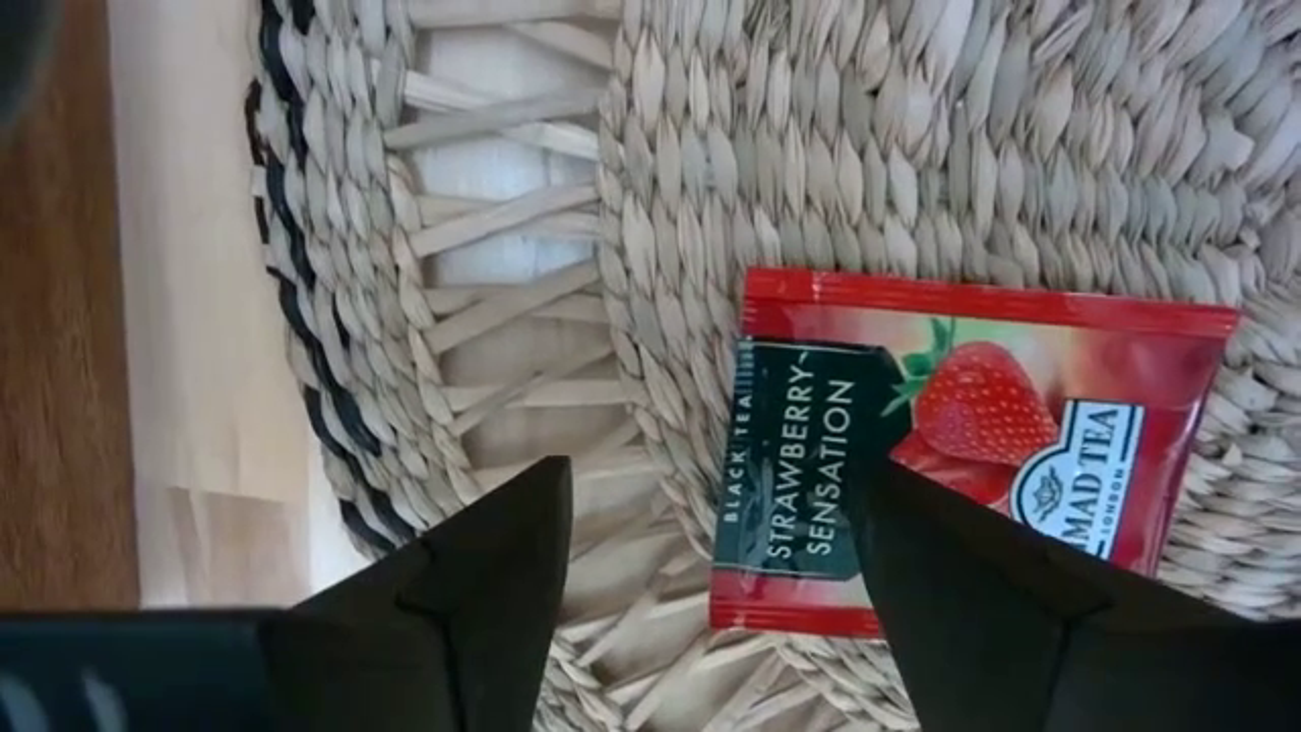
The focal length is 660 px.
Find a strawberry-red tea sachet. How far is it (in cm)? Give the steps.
Pixel: (1023, 393)
Edge pixels: (729, 446), (1177, 484)
Apparent size = sqrt((1177 - 729)^2 + (484 - 446)^2) = 450 px
Physical size ≈ 7.4 cm
Depth = focal length * physical size / apparent size = 660 * 7.4 / 450 = 10.9 cm
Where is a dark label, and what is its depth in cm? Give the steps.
Pixel: (810, 438)
Edge pixels: (800, 576), (829, 344)
Apparent size = sqrt((829 - 800)^2 + (576 - 344)^2) = 234 px
Physical size ≈ 4.2 cm
Depth = focal length * physical size / apparent size = 660 * 4.2 / 234 = 11.8 cm
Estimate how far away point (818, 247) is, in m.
0.109
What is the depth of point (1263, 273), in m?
0.104
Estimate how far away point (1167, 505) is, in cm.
10.9
